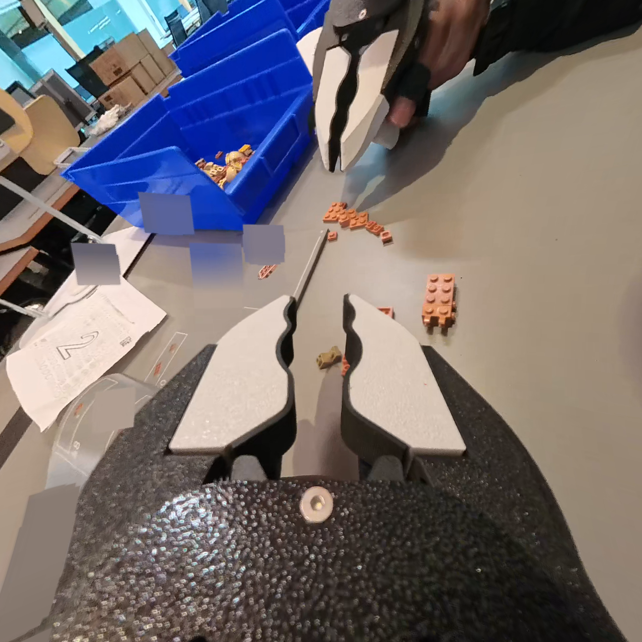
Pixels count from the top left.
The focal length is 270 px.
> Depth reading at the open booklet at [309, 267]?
Roughly 23.2 cm.
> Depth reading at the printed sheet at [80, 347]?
Roughly 29.5 cm.
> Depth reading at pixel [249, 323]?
Roughly 10.4 cm.
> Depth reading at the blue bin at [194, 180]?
Roughly 25.2 cm.
